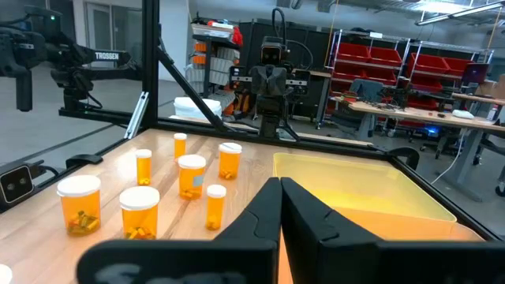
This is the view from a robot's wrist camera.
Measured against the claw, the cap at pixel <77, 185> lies left.
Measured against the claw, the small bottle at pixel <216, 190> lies left.
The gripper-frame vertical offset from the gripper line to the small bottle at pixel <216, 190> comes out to 5.2 inches down.
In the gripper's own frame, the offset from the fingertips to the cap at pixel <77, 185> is 9.0 inches left, 4.1 inches down and 7.1 inches forward.
